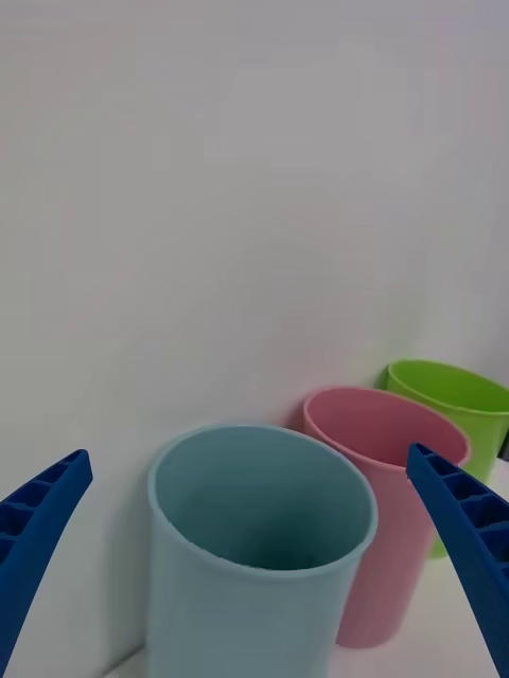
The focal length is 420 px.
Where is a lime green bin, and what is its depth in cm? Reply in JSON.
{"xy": [455, 392], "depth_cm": 62.9}
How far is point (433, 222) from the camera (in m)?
0.56
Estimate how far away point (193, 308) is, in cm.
32.6
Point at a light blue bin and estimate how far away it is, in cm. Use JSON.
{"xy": [248, 552], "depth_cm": 40.4}
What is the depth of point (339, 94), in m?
0.37
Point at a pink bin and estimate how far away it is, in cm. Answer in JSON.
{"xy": [379, 434], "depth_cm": 50.6}
